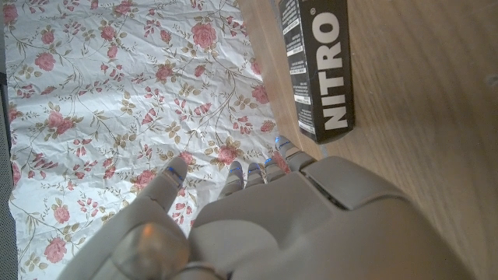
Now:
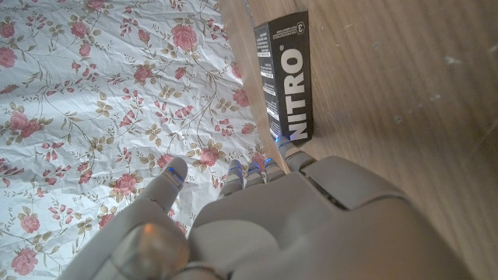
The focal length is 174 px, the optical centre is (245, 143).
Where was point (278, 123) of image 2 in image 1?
[309, 108]
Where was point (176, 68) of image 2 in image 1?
[195, 66]
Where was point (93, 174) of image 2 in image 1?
[117, 170]
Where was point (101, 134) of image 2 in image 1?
[125, 131]
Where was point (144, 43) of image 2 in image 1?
[165, 43]
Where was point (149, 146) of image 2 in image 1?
[169, 143]
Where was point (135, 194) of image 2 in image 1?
hidden
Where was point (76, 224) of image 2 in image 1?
[100, 217]
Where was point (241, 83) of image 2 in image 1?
[260, 79]
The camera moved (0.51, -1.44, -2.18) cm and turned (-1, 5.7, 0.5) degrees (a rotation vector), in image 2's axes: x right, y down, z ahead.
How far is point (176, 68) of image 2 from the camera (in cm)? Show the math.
Match in image 1: (195, 66)
Lens distortion: small, but non-square pixels can throw off triangulation
Depth by eye ≈ 56.5 cm
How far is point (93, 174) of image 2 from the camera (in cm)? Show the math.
Match in image 1: (117, 170)
Lens distortion: small
With the camera's turn undone = (117, 170) rotated by (1, -5.7, -0.5) degrees = (89, 170)
Parallax in x = 89 - 93 = -4 px, too small to triangulate
Depth by eye ≈ 48.2 cm
